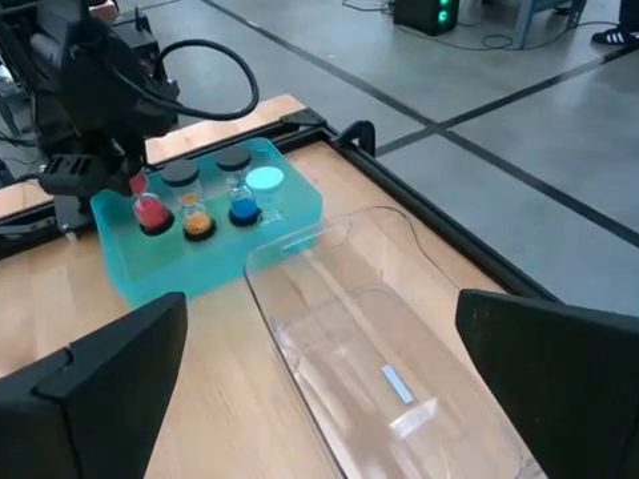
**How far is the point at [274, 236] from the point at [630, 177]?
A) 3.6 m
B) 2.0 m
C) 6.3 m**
B

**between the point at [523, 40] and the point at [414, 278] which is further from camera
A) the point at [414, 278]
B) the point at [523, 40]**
B

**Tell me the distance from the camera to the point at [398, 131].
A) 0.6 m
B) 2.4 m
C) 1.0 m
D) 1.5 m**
B

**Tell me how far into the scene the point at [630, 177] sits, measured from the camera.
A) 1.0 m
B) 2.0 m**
B

